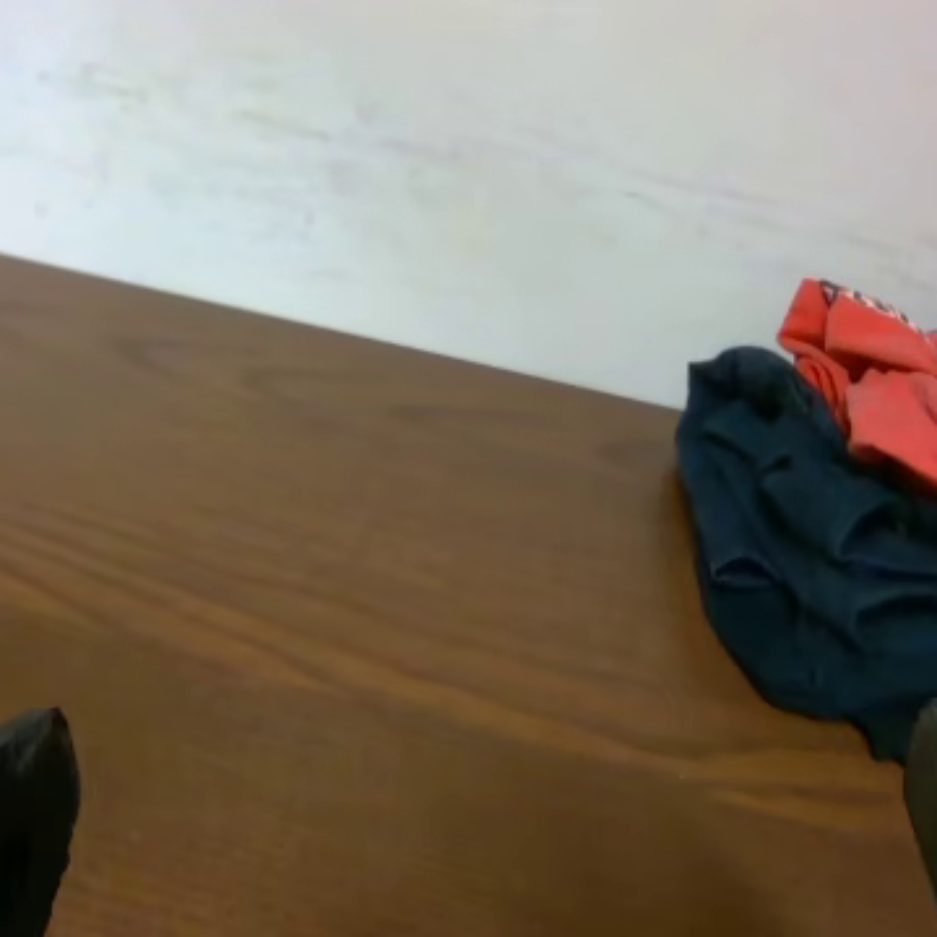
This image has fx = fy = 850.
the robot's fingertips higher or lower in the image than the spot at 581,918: higher
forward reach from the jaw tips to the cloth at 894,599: 21.3 cm
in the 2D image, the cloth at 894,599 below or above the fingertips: above
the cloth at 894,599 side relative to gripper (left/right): right
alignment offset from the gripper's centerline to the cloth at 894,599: right: 16.3 cm, down: 11.8 cm
